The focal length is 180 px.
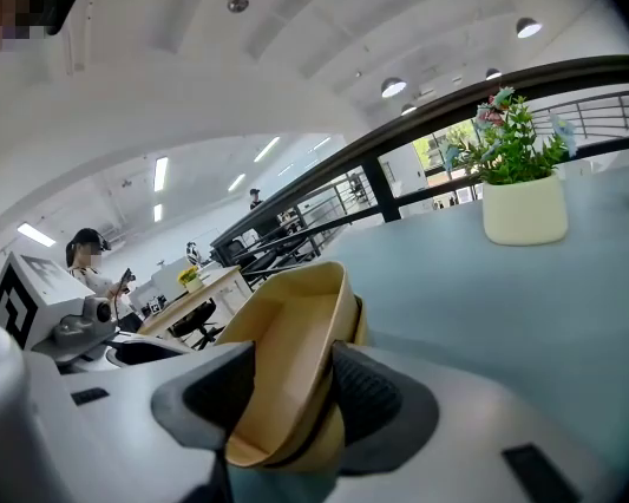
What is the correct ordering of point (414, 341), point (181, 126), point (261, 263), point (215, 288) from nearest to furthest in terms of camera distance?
point (414, 341) < point (215, 288) < point (181, 126) < point (261, 263)

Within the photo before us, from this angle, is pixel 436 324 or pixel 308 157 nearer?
pixel 436 324

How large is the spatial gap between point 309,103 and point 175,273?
12.374 ft

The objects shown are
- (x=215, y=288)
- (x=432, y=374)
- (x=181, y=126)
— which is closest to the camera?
(x=432, y=374)

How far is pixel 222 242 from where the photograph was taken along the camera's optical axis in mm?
1474

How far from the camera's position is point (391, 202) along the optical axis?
56.4cm

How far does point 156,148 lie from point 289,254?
6.251ft

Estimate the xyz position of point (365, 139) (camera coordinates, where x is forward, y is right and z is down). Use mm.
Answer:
(496, 161, -341)

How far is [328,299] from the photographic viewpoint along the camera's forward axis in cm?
15.9

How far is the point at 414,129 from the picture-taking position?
41.1 centimetres

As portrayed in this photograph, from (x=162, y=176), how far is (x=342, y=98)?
4.83m

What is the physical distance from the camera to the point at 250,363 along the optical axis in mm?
80

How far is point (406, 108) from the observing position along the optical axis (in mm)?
4166

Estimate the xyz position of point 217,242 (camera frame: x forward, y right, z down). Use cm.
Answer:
(148.2, -87.7, -8.4)

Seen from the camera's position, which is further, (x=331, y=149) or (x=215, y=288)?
(x=331, y=149)

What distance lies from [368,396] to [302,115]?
12.196 ft

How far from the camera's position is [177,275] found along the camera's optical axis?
1.09 meters

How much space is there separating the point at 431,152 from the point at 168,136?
6978 mm

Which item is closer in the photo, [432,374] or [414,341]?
[432,374]

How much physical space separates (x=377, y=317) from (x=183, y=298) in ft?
4.19

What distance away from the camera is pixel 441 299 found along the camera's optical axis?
17.3 cm

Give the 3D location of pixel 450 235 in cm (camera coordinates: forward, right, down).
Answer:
(27.3, 23.4, -2.8)

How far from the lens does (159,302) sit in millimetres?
975
